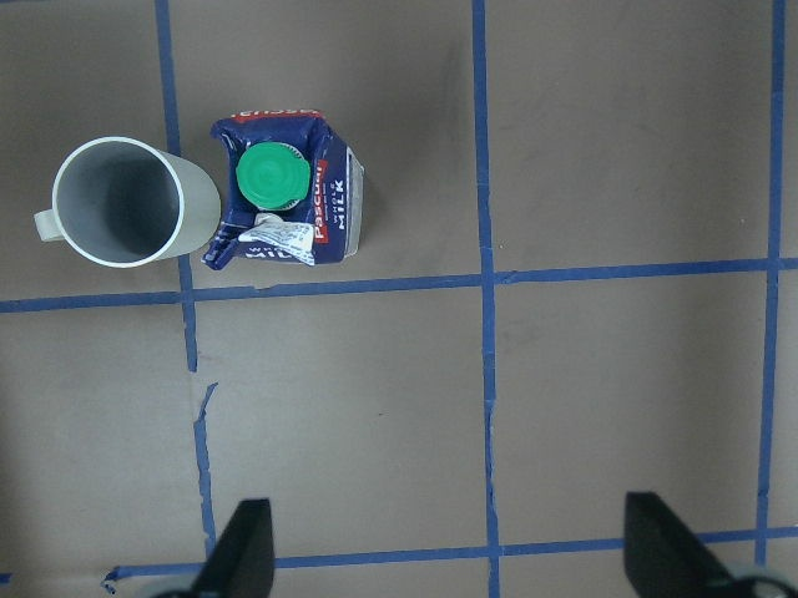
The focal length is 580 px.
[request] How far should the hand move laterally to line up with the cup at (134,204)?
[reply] 22.6 cm left
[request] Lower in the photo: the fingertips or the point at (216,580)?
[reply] The point at (216,580)
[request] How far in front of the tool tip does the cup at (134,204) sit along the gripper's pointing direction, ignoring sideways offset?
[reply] About 31.0 cm
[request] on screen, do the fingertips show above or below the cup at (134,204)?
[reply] Below
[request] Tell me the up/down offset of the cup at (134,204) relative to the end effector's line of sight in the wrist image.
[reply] 10.5 cm up
